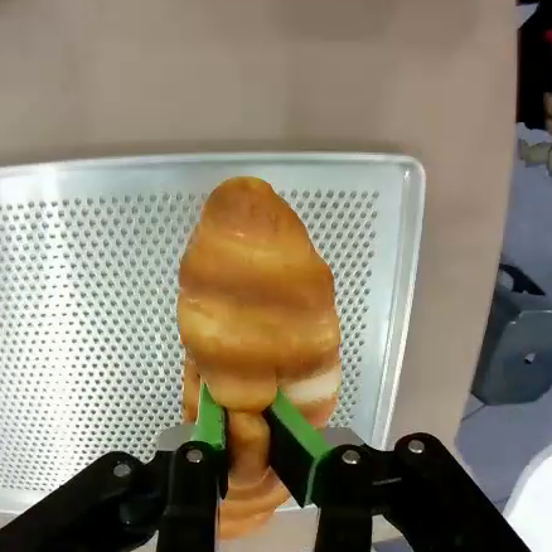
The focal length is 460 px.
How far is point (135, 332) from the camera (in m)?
0.315
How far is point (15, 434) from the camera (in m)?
0.336
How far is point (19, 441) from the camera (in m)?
0.339
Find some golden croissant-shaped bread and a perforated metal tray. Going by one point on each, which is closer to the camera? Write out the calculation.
Golden croissant-shaped bread: pixel (258, 320), depth ≈ 12.2 cm
Perforated metal tray: pixel (27, 282), depth ≈ 29.3 cm
Comparison: 12.2 < 29.3
Answer: golden croissant-shaped bread
